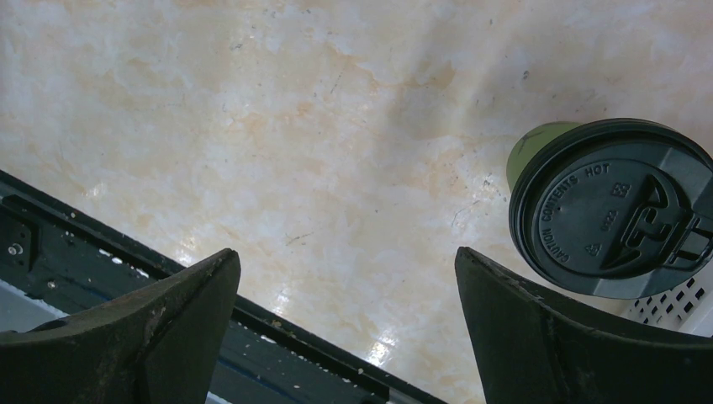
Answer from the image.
Operator: If the hand keeps moving straight where it points, how far until the fingertips are level with the black lid at (612, 201)?
Robot: 2.7 cm
Operator: Is the black lid at (612, 201) further left than the gripper is? (Y/N)
Robot: N
